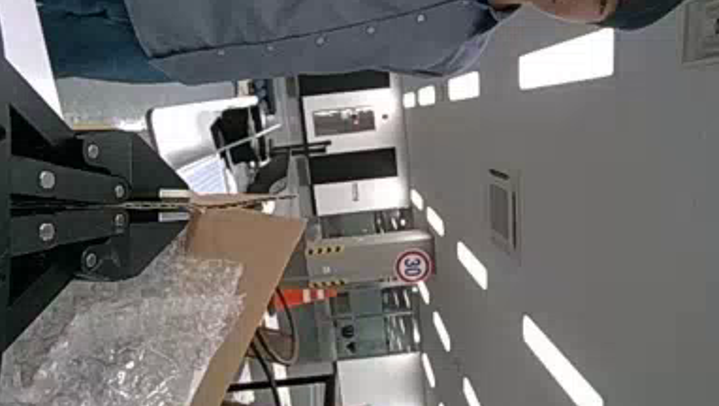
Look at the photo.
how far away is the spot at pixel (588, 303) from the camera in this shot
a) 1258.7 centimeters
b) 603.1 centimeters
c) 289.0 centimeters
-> c
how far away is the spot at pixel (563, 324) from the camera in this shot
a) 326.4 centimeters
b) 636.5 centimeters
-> a
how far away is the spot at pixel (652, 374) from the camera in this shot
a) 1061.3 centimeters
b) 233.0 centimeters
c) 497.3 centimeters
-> b
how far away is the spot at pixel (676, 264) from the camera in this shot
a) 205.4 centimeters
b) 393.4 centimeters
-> a
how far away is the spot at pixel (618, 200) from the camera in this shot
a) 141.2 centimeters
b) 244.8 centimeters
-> b
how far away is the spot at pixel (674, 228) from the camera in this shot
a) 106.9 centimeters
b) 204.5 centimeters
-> b
